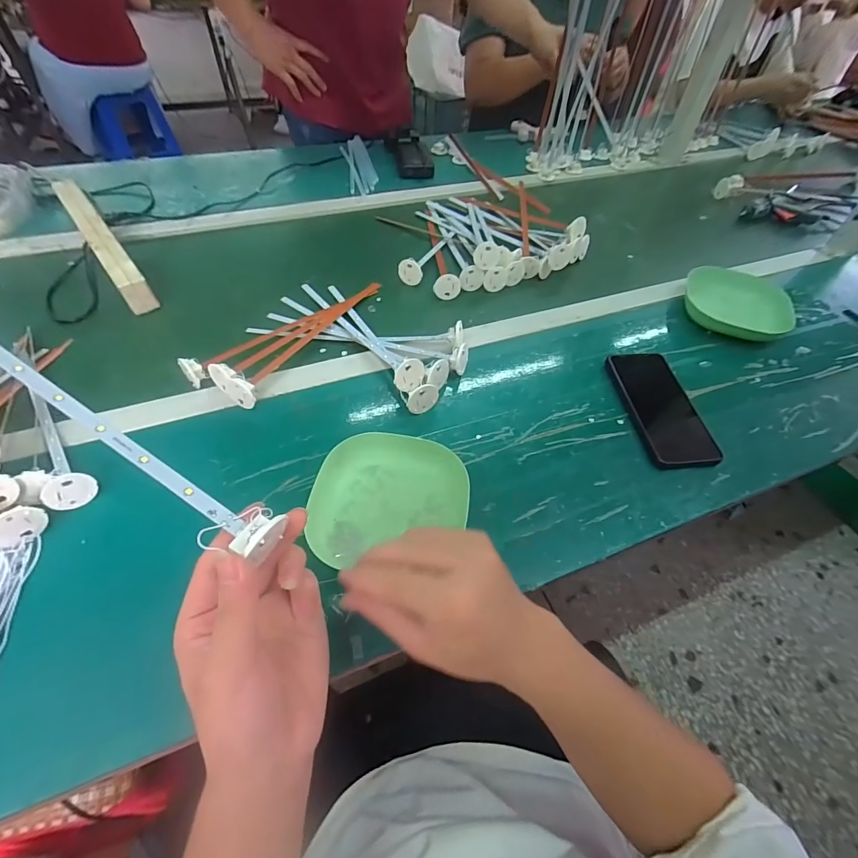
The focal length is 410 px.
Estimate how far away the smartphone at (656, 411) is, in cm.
48.4
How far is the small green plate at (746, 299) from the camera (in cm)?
60.3
